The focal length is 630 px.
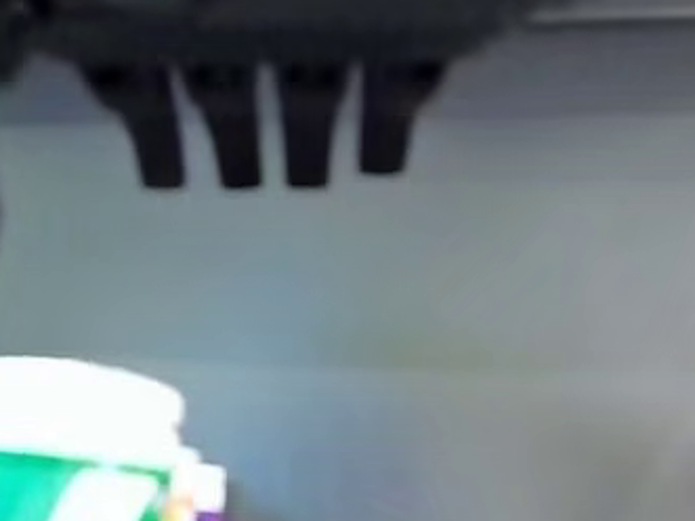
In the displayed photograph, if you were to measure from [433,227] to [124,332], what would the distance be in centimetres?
21.3

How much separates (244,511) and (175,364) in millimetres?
95

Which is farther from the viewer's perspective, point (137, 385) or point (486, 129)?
point (486, 129)

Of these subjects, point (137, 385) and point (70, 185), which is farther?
point (70, 185)

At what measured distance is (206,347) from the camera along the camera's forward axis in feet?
1.31

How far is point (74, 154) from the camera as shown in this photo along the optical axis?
0.45 metres

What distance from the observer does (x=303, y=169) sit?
0.12 m

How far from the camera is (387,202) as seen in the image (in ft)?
1.41

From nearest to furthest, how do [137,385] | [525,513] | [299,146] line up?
[299,146] < [137,385] < [525,513]

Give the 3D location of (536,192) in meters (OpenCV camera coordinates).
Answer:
(0.124, -0.046, 0.431)

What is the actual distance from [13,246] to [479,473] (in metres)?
0.34

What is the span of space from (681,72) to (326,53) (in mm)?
467

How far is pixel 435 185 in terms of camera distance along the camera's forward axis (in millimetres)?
434

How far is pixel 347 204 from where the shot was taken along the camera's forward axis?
1.414ft

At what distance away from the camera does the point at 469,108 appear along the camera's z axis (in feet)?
1.49

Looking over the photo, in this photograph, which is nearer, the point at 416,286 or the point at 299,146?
the point at 299,146

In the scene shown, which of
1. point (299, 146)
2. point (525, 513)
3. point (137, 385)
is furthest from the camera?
point (525, 513)

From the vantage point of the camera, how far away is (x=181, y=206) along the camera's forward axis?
0.43 meters

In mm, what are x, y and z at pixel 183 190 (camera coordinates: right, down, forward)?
(-117, -50, 439)

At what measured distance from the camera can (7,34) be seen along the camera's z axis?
59 millimetres

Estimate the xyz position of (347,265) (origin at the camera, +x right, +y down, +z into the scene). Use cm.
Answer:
(-0.1, 0.3, 41.5)

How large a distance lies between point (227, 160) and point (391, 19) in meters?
0.06

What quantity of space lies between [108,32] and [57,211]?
1.364ft
